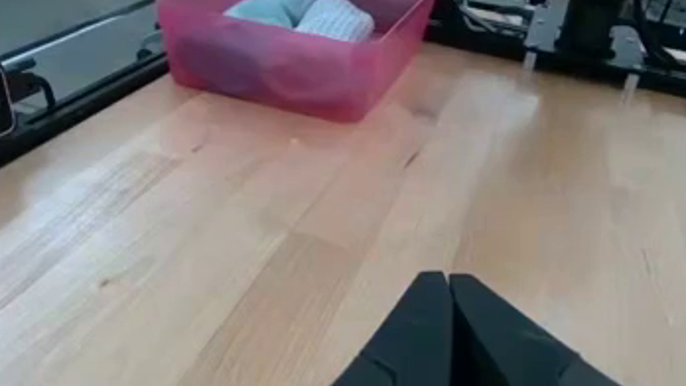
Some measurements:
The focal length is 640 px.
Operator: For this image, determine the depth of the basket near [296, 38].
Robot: 47.7 centimeters
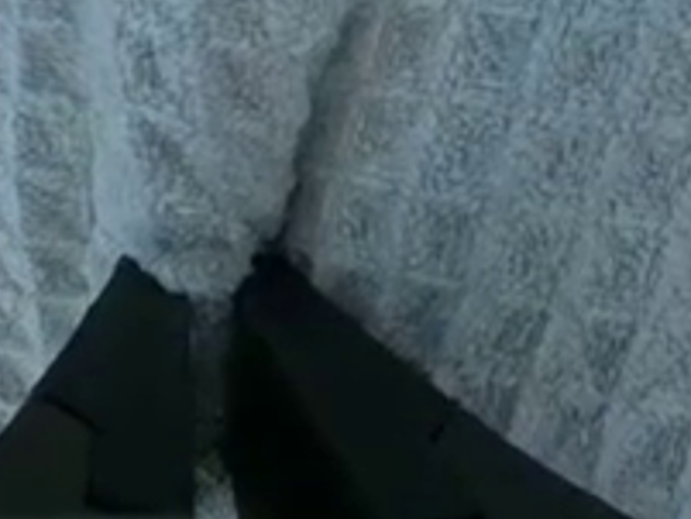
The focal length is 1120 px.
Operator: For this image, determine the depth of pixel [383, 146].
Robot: 10.3 centimeters
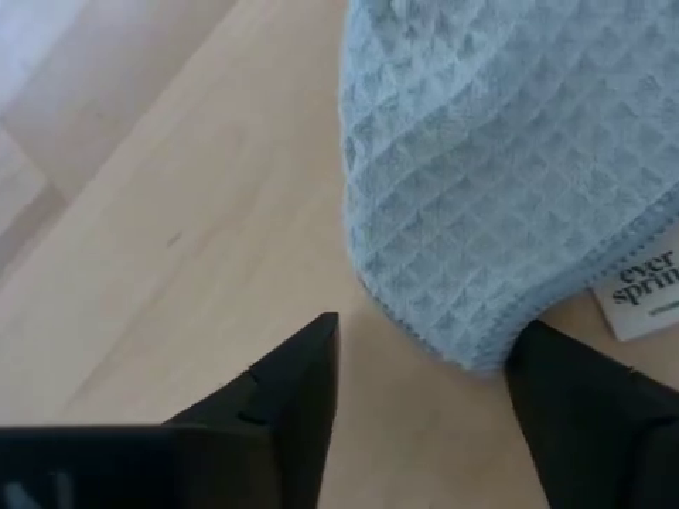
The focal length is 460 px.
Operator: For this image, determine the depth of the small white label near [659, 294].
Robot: 10.0 centimeters
